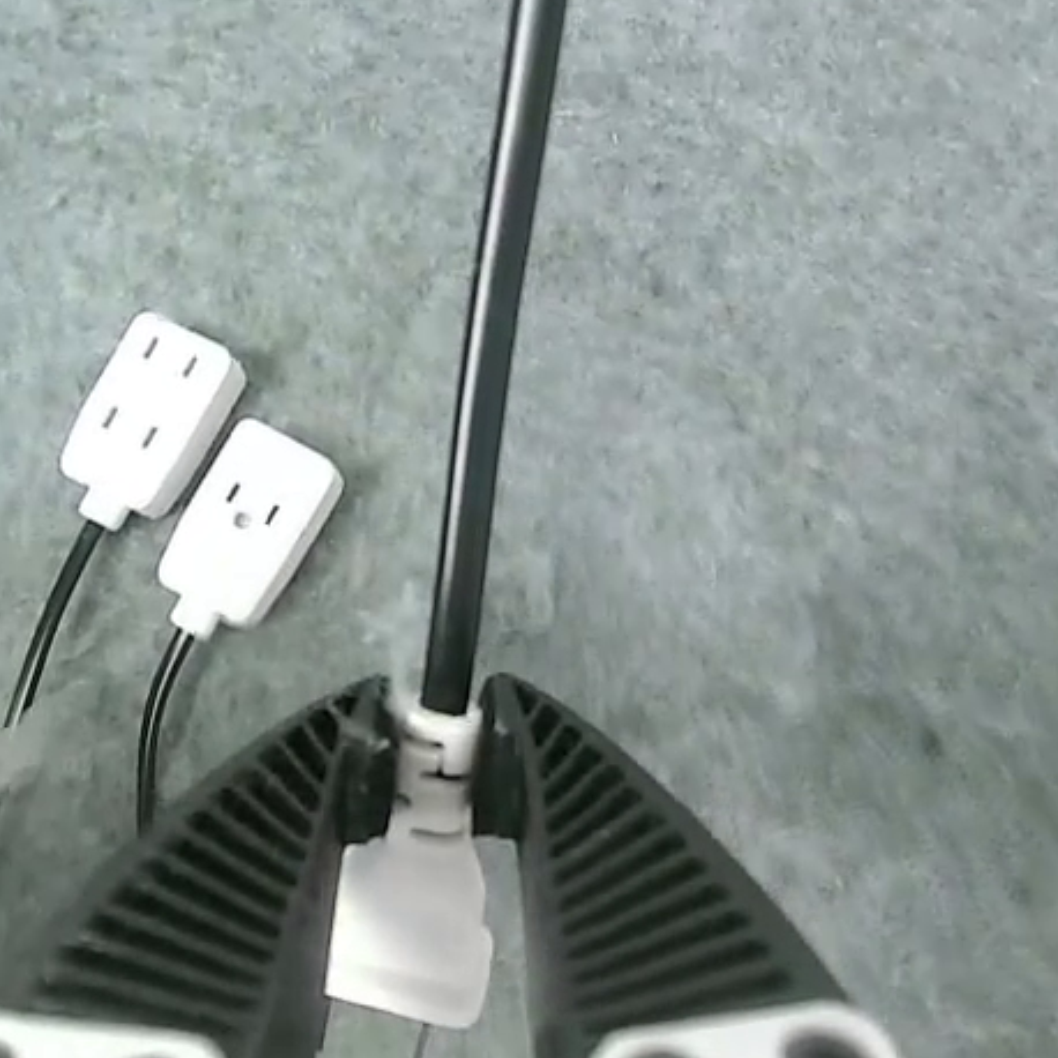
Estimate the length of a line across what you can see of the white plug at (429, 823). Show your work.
Physical span ≈ 3.7 cm
Endpoints: (401, 1016), (445, 716)
Span in the image = √((445 - 401)² + (1016 - 716)²) = 303 px
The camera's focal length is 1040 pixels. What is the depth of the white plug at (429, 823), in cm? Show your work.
Distance from the camera = focal length · physical span / span in the image = 1040 · 3.7 / 303 = 12.7 cm
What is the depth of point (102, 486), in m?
0.278
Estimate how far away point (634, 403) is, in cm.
29.2
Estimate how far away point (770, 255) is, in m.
0.294
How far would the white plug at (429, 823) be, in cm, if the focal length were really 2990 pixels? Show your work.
Distance from the camera = focal length · physical span / span in the image = 2990 · 3.7 / 303 = 36.5 cm
